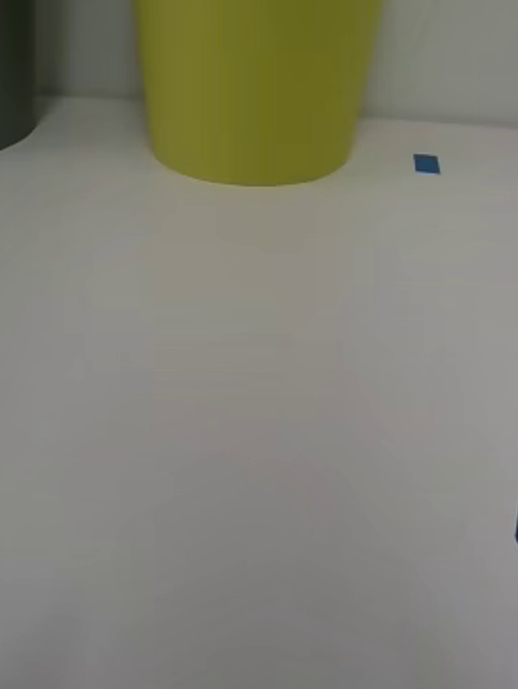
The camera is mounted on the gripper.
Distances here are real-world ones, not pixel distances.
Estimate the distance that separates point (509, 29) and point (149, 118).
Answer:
12.8 inches.
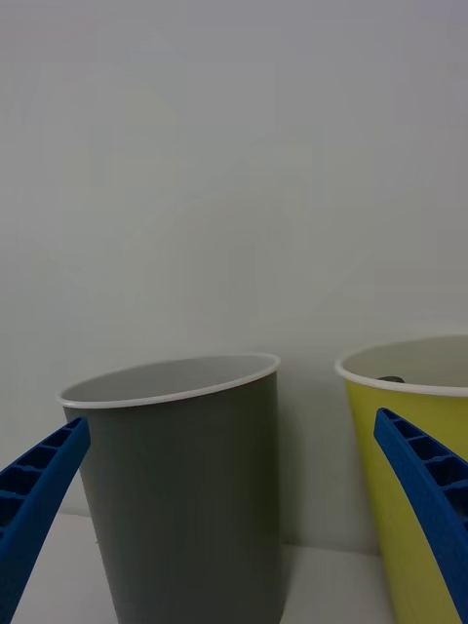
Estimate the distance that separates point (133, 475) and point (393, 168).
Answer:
14.1 inches.
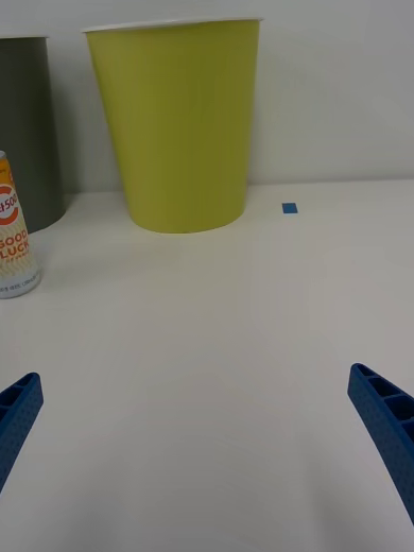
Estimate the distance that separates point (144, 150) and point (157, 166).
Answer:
0.9 inches.
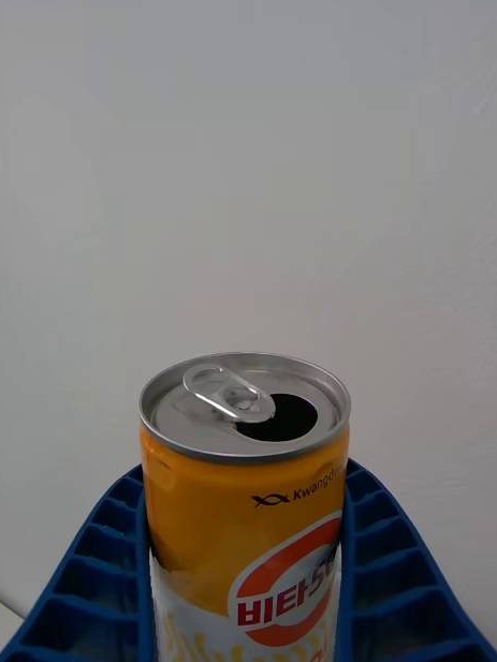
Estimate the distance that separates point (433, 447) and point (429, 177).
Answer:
4.5 inches.
